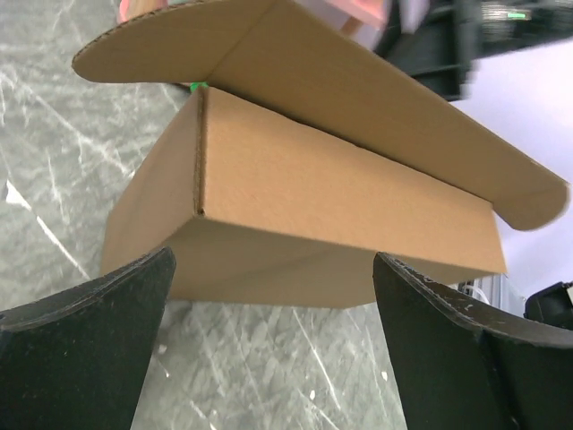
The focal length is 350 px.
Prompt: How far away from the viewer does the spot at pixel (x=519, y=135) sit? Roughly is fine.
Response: about 63 centimeters

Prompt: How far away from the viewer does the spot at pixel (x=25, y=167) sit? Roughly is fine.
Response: about 28 centimeters

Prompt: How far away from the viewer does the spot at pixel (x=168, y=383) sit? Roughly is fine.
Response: about 25 centimeters

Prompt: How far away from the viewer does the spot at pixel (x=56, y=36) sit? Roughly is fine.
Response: about 39 centimeters

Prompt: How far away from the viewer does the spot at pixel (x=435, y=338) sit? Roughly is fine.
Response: about 9 centimeters

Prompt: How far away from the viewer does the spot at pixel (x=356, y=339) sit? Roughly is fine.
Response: about 39 centimeters

